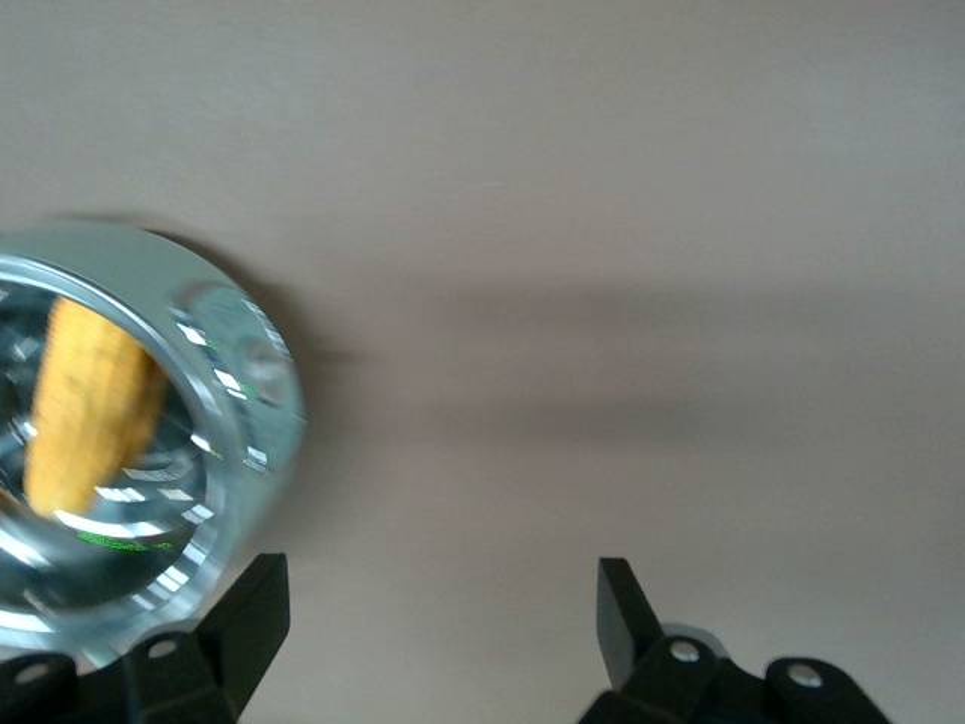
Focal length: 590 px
Looking at this photo, what's the depth of the corn? Answer in cm. 33.3
How far left/right must the TCP travel to sit in line with the corn? Answer in cm. Count right as positive. -21.0
In the end effector frame, what up/down move lines me up with the corn? Answer in cm. Count down as positive. -2.0
